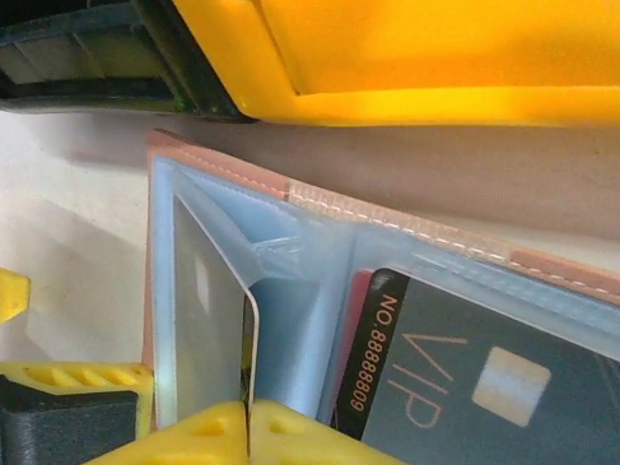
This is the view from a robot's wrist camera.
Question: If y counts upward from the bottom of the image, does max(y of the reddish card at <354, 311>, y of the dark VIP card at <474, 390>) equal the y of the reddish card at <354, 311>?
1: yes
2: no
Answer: 1

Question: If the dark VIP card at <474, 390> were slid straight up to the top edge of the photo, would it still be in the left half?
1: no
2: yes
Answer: 1

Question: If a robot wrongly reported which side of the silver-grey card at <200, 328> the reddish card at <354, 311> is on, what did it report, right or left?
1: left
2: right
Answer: 1

